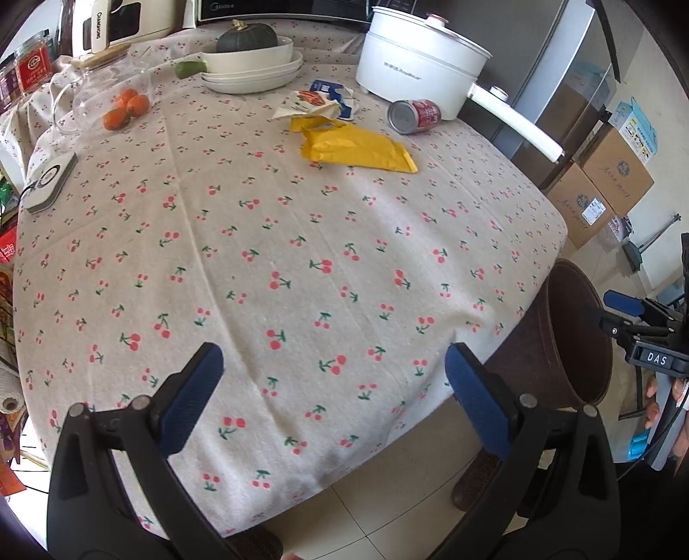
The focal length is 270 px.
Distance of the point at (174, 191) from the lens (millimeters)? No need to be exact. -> 209 mm
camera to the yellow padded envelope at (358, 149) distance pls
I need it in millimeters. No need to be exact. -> 253 mm
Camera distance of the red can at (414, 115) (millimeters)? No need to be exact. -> 301 mm
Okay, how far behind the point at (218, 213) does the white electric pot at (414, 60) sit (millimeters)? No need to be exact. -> 95 mm
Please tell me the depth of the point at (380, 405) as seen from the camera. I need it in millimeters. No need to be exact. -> 147 mm
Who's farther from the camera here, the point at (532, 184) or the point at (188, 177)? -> the point at (532, 184)
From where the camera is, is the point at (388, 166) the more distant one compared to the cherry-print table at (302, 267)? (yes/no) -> yes
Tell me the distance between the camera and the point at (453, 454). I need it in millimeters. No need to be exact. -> 409 mm
